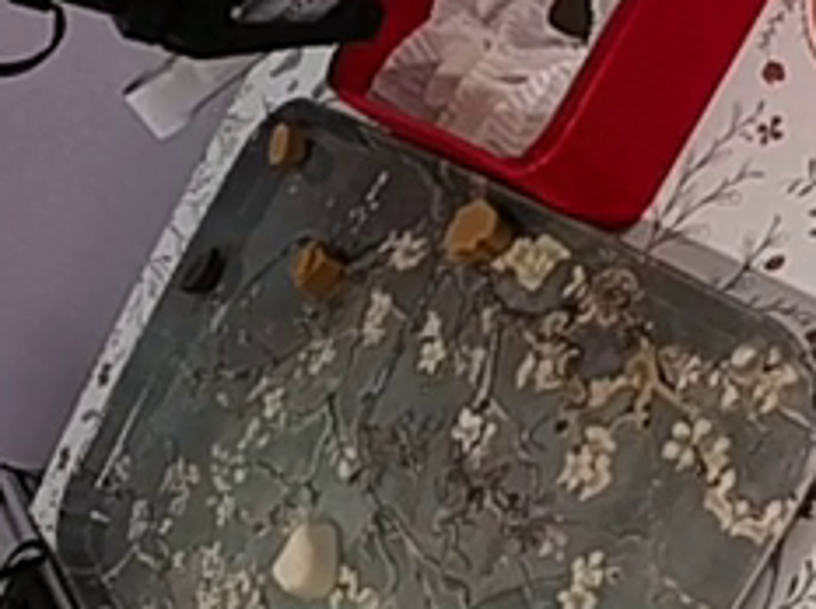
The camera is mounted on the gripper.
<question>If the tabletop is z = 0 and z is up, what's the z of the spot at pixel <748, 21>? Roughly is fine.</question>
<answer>0 mm</answer>
